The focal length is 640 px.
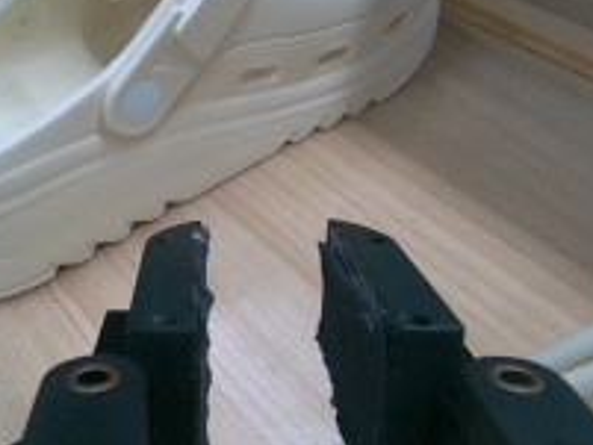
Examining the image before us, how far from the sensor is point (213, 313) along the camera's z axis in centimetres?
21.0

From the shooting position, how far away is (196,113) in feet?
0.72

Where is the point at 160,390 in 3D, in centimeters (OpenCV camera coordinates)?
(-1.6, 2.0, 7.5)

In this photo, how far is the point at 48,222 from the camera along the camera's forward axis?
0.663 ft

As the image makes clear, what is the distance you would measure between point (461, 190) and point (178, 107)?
11.3cm

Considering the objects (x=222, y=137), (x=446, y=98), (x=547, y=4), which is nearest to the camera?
(x=222, y=137)

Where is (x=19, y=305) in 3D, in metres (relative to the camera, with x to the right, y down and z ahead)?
(-0.096, 0.028, 0.210)

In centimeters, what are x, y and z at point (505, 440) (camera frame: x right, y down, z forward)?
(2.0, 2.1, 6.4)

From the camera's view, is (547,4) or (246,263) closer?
(246,263)

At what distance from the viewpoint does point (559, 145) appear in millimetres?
273

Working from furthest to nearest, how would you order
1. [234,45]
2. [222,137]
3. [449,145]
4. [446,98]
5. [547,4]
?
[547,4], [446,98], [449,145], [222,137], [234,45]

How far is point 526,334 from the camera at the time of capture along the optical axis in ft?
0.69

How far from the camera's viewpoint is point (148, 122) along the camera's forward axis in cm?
20.3

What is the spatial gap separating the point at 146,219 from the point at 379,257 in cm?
15.5

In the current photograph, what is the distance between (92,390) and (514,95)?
26.7cm

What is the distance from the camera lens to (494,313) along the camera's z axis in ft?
0.70

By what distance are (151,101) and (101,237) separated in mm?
53

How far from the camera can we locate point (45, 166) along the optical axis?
0.19 meters

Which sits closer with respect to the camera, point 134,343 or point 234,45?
point 134,343

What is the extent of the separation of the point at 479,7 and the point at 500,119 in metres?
0.08

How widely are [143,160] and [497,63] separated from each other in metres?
0.18

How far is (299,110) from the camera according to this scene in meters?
0.26
